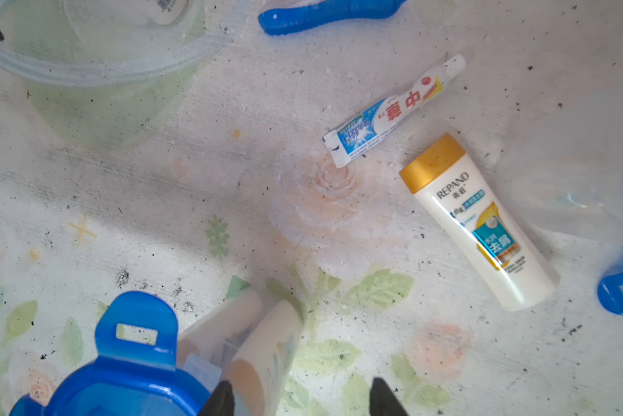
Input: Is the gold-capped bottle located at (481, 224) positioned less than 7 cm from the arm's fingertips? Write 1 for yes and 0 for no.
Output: 0
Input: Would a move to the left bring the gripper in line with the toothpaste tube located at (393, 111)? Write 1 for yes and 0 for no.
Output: 0
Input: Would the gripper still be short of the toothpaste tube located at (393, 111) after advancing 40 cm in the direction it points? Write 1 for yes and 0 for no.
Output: 0
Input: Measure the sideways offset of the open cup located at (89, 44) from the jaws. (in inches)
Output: 7.6 in left.
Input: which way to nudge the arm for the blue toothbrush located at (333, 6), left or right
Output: Right.
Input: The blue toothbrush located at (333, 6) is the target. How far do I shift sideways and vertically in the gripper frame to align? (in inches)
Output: 0.9 in right and 4.8 in up.
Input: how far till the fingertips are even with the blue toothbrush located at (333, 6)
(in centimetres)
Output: 19.7 cm.
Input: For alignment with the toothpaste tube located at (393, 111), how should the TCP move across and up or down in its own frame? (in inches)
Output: 2.6 in right and 2.3 in up.
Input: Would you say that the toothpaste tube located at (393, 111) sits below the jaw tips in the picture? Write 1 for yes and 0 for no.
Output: 0.
